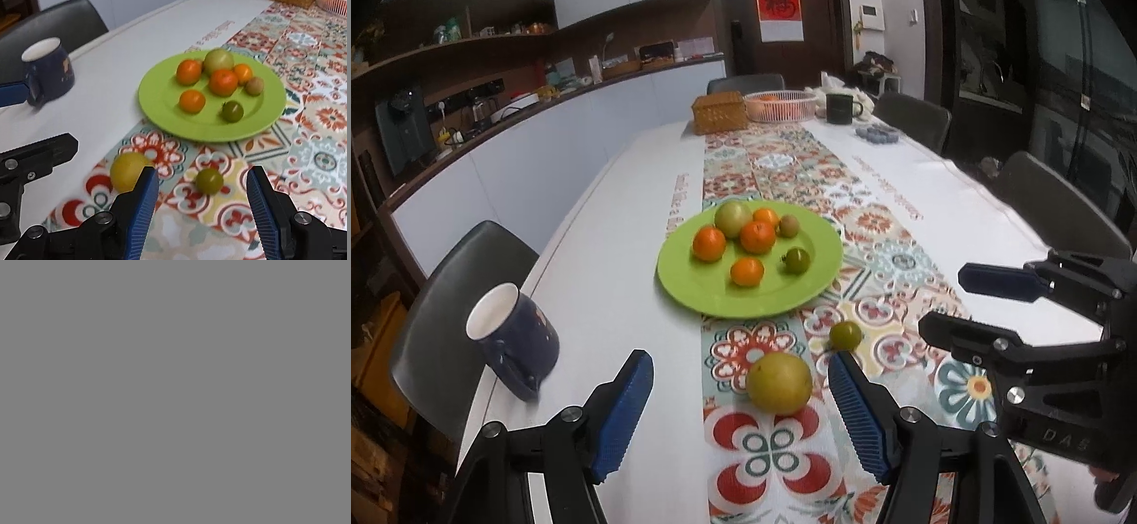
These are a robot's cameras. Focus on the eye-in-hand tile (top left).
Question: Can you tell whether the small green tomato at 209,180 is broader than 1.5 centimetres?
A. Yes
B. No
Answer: A

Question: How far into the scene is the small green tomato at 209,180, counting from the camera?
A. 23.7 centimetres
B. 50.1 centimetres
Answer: A

